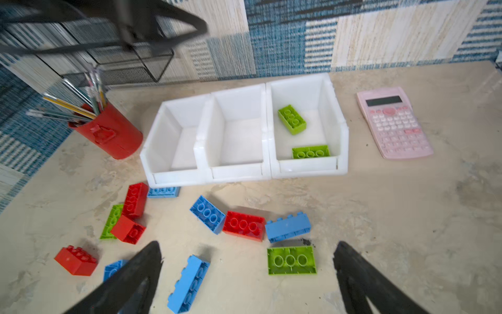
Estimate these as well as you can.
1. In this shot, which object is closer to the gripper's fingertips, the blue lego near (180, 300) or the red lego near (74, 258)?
blue lego
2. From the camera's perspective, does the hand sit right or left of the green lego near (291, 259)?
left
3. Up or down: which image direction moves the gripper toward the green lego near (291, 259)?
down
